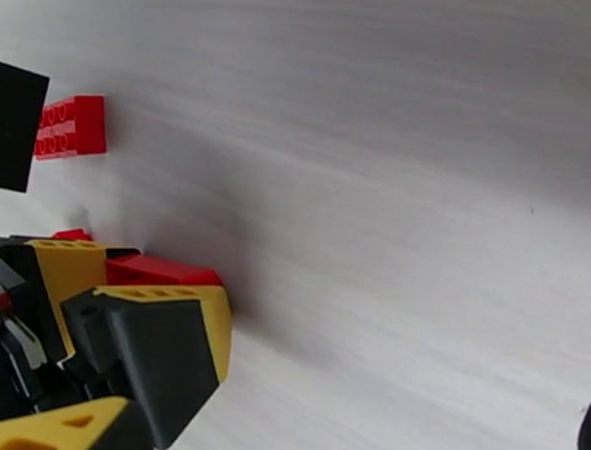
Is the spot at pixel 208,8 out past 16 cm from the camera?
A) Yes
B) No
A
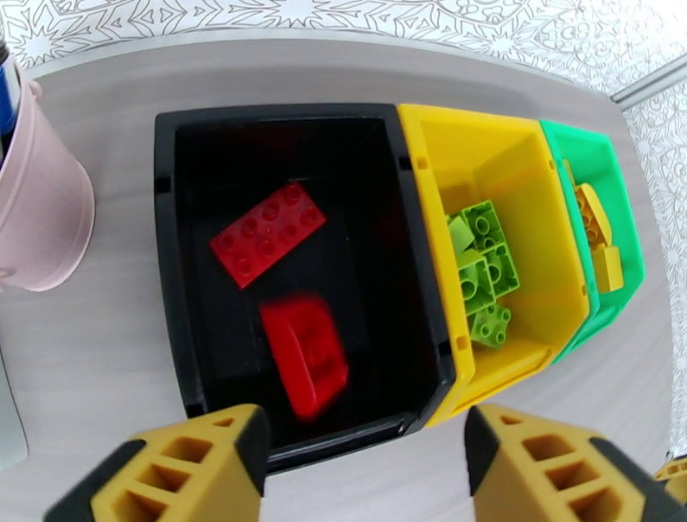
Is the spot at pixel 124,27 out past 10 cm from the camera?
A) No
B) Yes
B
